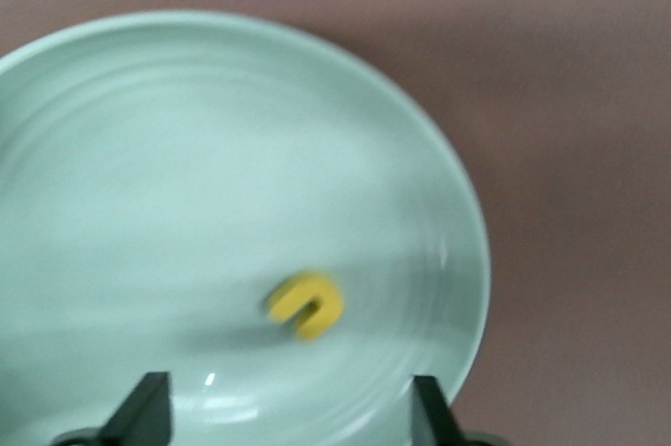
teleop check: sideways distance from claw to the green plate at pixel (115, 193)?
6.2 cm to the left.
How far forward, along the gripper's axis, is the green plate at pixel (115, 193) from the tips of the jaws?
About 2.0 cm.
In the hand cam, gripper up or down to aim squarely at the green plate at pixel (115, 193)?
Up.
